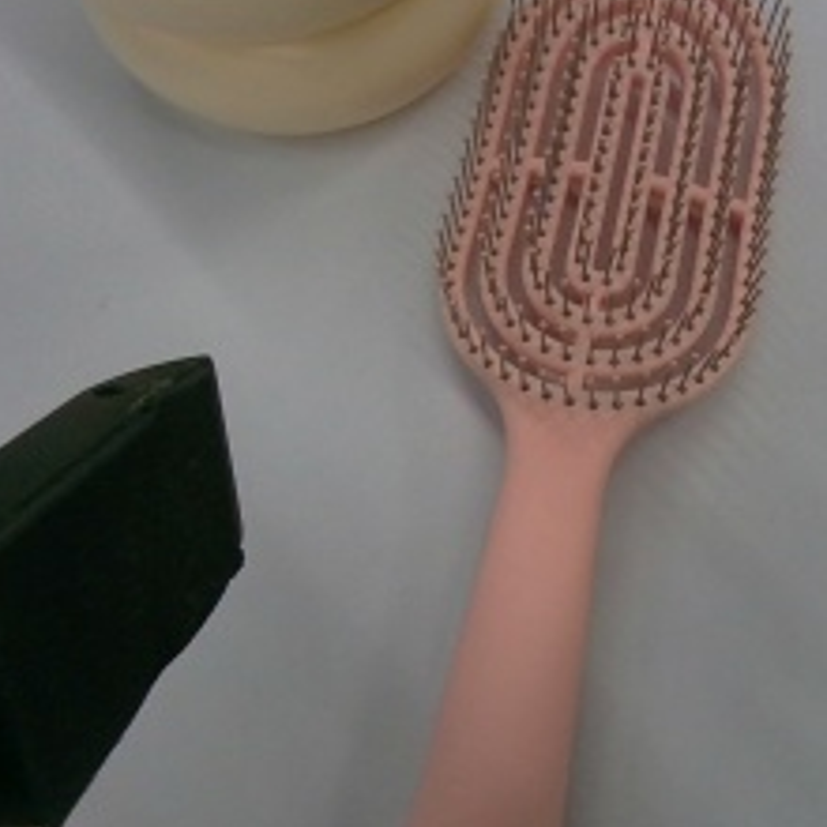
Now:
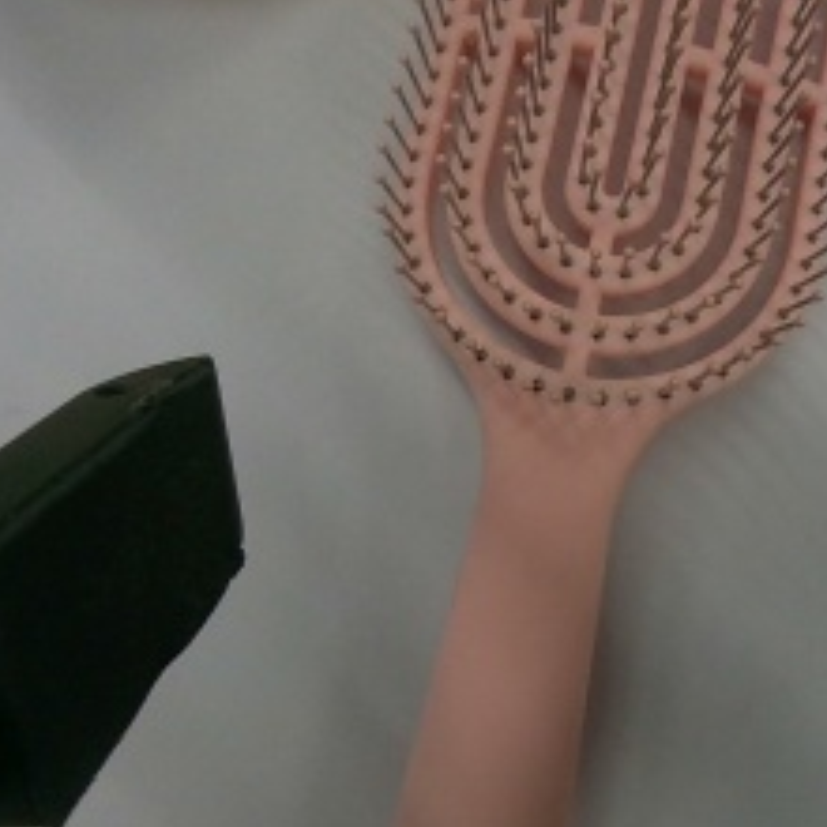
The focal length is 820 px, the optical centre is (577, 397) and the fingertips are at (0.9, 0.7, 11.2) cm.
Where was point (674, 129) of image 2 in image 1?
[642, 230]
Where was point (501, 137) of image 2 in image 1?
[519, 236]
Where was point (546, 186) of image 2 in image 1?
[552, 264]
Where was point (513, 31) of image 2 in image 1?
[527, 166]
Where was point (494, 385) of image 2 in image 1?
[515, 395]
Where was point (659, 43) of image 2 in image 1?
[630, 172]
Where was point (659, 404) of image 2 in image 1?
[637, 410]
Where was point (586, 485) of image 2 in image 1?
[583, 467]
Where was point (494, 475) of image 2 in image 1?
[512, 462]
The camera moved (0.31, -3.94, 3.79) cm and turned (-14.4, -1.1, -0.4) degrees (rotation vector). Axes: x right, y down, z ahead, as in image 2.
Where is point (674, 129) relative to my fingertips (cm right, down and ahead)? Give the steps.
Same point in image 1: (642, 230)
Lens distortion: small
Corrected for the turn = (642, 230) rotated by (14.4, 1.1, 0.4) degrees = (667, -1)
Disparity in y = -1 − 129 = -130 px
Pixels from centre = -1 − 397 = -398 px
Depth = (focal length × move down − pixels from centre × move ahead) ÷ disparity = (820 × (-3.94) − (-398) × 3.79) ÷ (-130) = (-3230.8 − (-1508.42)) ÷ (-130) = -1722.38 ÷ (-130) = 13.2 cm
Right of the camera = (x − centre x) × depth ÷ focal length = (674 − 577) × 13.2 ÷ 820 = 1.6 cm
Down from the camera = (y − centre y) × depth ÷ focal length = (129 − 397) × 13.2 ÷ 820 = -4.3 cm
From the fingertips = (right, down, depth) − fingertips = (1.6, -4.3, 13.2) − (0.9, 0.7, 11.2) = (0.7, -5.0, 2.0) cm
Would closing now pinch that exact spot? no
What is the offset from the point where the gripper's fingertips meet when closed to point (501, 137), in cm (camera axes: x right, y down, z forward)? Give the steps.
Same point in image 1: (519, 236)
Lens distortion: small
Corrected for the turn = (519, 236) rotated by (14.4, 1.1, 0.4) degrees = (533, 6)
Disparity in y = 6 − 137 = -131 px
Pixels from centre = 6 − 397 = -391 px
Depth = (focal length × move down − pixels from centre × move ahead) ÷ disparity = (820 × (-3.94) − (-391) × 3.79) ÷ (-131) = (-3230.8 − (-1481.89)) ÷ (-131) = -1748.91 ÷ (-131) = 13.4 cm
Right of the camera = (x − centre x) × depth ÷ focal length = (501 − 577) × 13.4 ÷ 820 = -1.2 cm
Down from the camera = (y − centre y) × depth ÷ focal length = (137 − 397) × 13.4 ÷ 820 = -4.2 cm
From the fingertips = (right, down, depth) − fingertips = (-1.2, -4.2, 13.4) − (0.9, 0.7, 11.2) = (-2.1, -4.9, 2.2) cm
Would closing now pinch that exact spot? no
